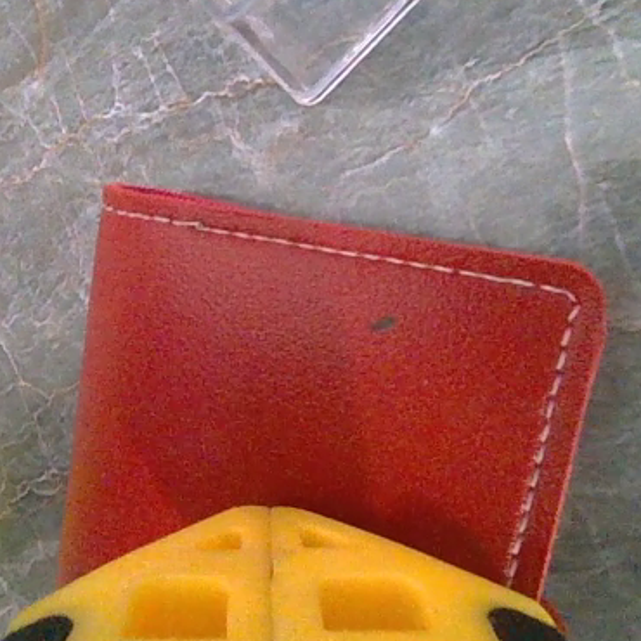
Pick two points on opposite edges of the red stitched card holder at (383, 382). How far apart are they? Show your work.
Physical span ~ 8.0 cm
Edge pixels: (82, 382), (576, 439)
Span in pixels = sqrt((576 - 82)**2 + (439 - 382)**2) = 497 px
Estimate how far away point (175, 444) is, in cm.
11.0
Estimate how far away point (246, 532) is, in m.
0.081
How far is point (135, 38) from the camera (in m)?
0.120
